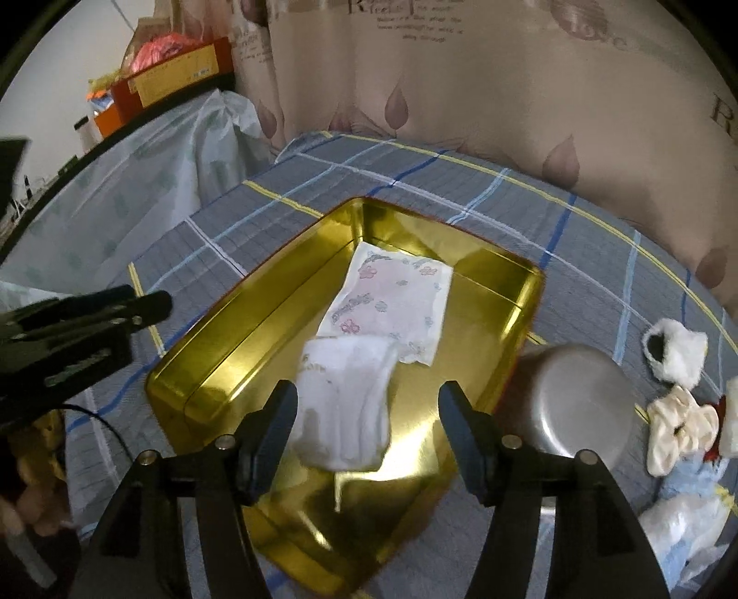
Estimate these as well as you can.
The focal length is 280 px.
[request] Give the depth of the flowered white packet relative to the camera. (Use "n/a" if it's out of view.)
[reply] ~20.3 cm
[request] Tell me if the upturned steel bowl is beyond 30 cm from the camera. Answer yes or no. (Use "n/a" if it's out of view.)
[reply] no
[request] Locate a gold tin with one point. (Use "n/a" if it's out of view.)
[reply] (258,323)
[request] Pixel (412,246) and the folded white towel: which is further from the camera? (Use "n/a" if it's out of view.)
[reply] pixel (412,246)
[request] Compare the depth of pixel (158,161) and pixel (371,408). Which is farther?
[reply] pixel (158,161)
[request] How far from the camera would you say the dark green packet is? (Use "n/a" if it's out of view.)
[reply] n/a
